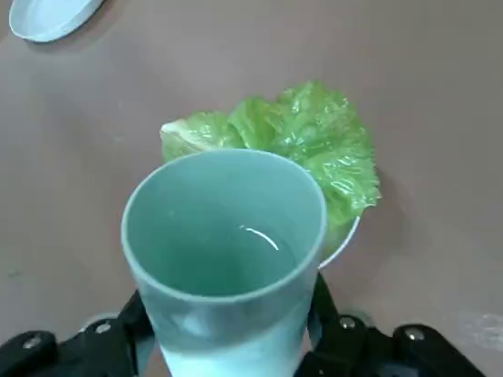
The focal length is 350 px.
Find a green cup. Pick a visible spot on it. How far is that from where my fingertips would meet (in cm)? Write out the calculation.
Where the fingertips would meet: at (236, 284), depth ≈ 15.6 cm
Green cup: at (223, 251), depth ≈ 16.3 cm
Ahead = object depth - fingertip depth = 16.3 - 15.6 = 0.7 cm
Right of the fingertips ≈ -0.6 cm
Down from the fingertips ≈ -1.3 cm
Total distance = sqrt(ahead^2 + right^2 + down^2) = sqrt(0.7^2 + (-0.6)^2 + (-1.3)^2) = 1.6 cm
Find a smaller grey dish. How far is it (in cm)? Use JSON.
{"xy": [344, 236], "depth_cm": 22.0}
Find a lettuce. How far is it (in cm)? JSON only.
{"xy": [309, 136], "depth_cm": 24.4}
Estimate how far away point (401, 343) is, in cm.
9.4
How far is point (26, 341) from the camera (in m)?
0.100
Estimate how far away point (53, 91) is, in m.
0.450
